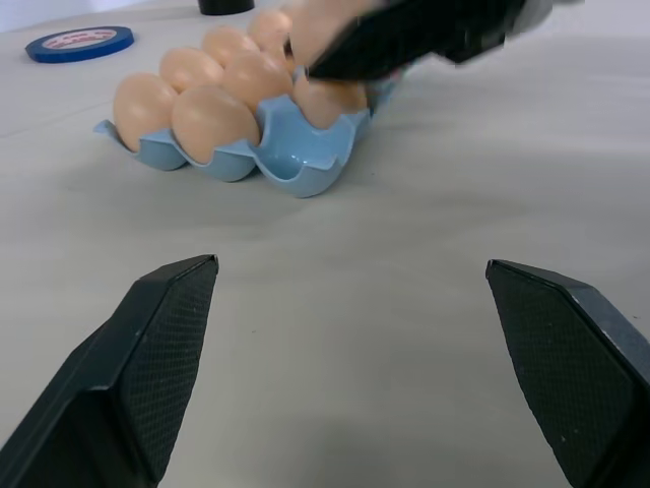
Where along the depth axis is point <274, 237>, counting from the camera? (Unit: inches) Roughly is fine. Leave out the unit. 8
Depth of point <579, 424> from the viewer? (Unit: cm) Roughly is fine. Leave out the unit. 7
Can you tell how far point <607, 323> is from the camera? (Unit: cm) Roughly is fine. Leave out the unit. 6
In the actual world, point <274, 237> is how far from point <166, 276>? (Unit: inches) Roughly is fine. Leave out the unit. 4
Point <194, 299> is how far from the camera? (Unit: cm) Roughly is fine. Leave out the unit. 9
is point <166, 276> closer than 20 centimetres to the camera yes
